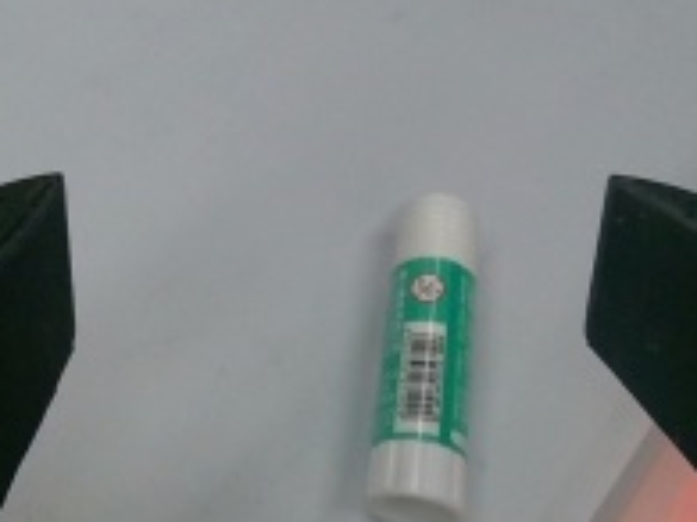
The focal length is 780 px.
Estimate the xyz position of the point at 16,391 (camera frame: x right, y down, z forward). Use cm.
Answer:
(-3.6, 1.4, 8.2)

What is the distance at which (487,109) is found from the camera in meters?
0.304

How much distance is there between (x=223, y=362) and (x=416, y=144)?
0.113m

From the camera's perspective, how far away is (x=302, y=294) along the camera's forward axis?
24.4 cm

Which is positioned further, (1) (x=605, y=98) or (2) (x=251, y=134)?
(1) (x=605, y=98)

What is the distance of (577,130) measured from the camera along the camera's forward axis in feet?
1.002

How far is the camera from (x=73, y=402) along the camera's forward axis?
213mm

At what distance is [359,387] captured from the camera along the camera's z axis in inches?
9.05

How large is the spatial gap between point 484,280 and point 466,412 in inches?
2.35

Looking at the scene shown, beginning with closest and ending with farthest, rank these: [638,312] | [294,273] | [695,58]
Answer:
[638,312], [294,273], [695,58]

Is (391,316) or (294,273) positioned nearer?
(391,316)

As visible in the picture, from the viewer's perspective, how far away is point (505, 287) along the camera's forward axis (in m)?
0.258

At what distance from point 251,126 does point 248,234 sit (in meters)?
0.048

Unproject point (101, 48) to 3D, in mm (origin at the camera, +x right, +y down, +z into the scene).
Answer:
(-96, -82, 290)

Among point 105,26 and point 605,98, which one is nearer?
point 105,26

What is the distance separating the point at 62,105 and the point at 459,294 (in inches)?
6.18

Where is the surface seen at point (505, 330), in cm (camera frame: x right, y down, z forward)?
(4.8, 2.2, 24.9)

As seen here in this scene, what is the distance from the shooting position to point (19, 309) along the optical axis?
82 millimetres

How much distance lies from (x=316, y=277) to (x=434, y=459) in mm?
75

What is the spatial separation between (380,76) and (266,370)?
13.5 cm

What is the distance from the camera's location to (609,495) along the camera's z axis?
225 mm

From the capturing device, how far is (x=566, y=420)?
23.5 cm

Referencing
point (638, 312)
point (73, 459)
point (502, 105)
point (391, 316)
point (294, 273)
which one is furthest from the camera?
point (502, 105)
